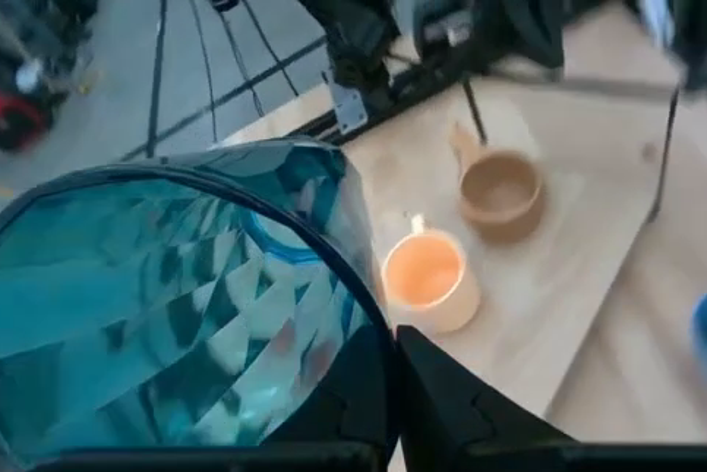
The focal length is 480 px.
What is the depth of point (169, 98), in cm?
321.5
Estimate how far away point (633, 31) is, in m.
0.65
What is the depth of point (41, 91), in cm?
393.6
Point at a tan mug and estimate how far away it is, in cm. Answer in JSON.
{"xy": [431, 283], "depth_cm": 53.5}
